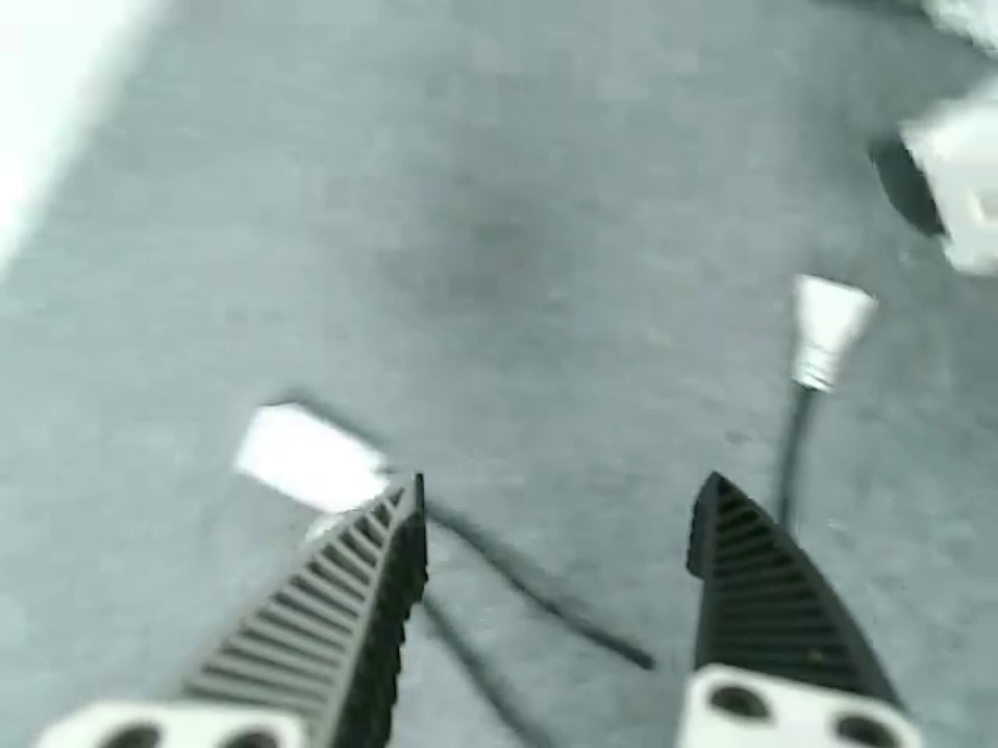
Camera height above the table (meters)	0.29
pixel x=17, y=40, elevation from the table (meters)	0.05
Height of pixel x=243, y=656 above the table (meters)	0.21
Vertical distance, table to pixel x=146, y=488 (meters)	0.00
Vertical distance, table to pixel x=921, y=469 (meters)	0.00
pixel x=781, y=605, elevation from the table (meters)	0.19
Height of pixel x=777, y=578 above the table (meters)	0.19
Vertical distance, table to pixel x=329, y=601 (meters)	0.20
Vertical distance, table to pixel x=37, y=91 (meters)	0.03
